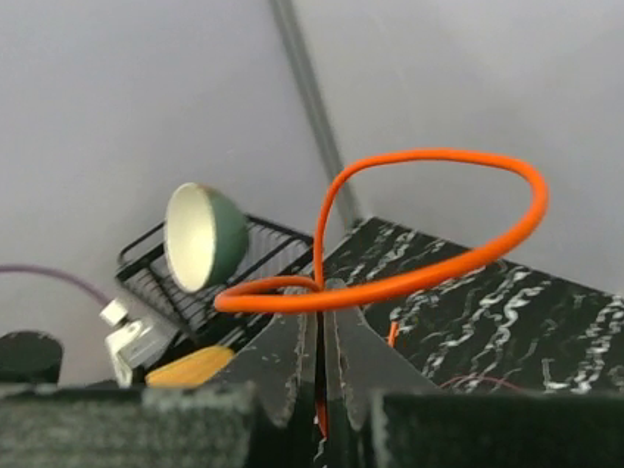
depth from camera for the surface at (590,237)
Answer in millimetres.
817
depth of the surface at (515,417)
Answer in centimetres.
3.4
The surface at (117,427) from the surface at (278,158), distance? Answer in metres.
1.044
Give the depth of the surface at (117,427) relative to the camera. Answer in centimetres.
3.4
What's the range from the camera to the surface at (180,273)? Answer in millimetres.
851
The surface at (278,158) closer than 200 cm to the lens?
Yes
